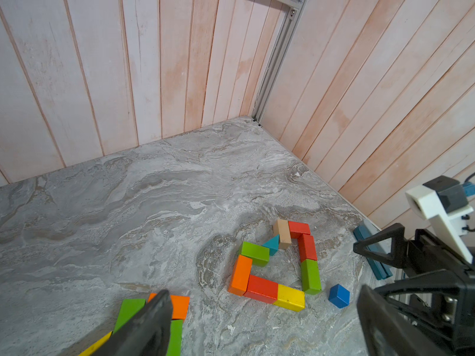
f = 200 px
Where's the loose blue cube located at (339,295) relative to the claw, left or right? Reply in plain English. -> Right, no doubt.
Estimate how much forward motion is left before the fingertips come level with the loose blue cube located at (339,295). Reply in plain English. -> I'd say 0.212 m.
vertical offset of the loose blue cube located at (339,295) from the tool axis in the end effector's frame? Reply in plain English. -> The gripper should go 0.303 m down.
